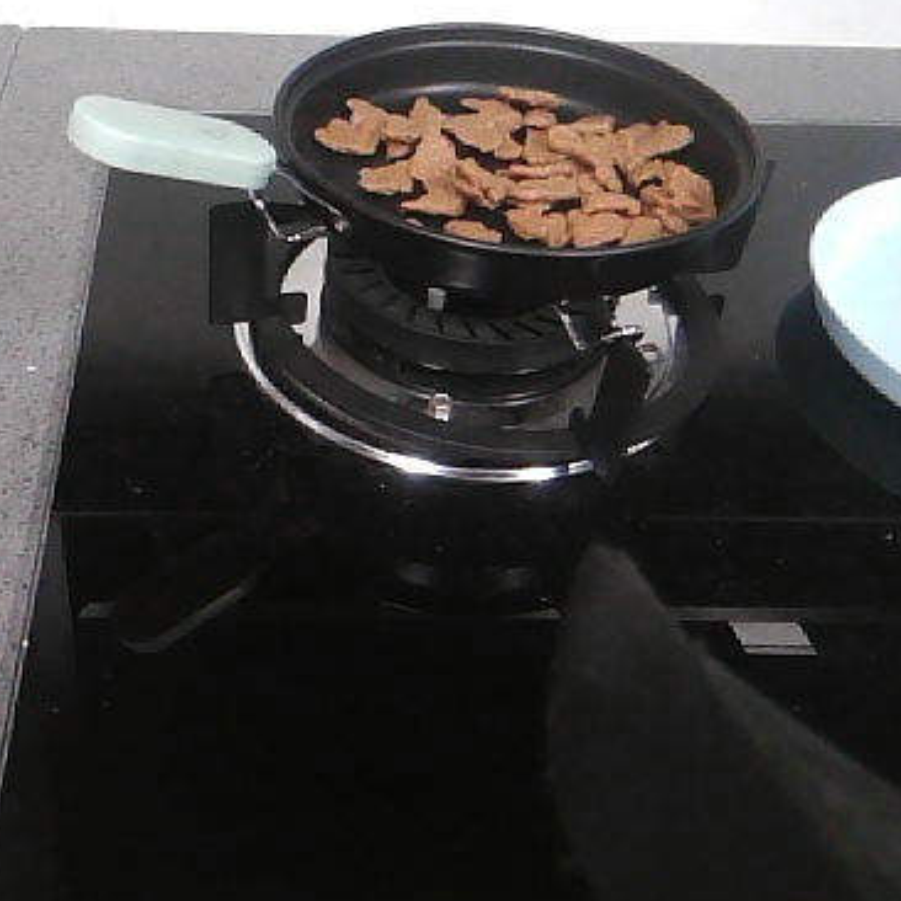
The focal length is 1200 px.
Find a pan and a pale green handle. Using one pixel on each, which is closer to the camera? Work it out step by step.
Pan: pixel (449, 62), depth ≈ 47.6 cm
Pale green handle: pixel (131, 136), depth ≈ 33.5 cm
Compare the depths: 33.5 < 47.6
Answer: pale green handle
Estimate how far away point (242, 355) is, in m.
0.443
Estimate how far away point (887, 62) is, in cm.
66.9
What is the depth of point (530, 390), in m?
0.416
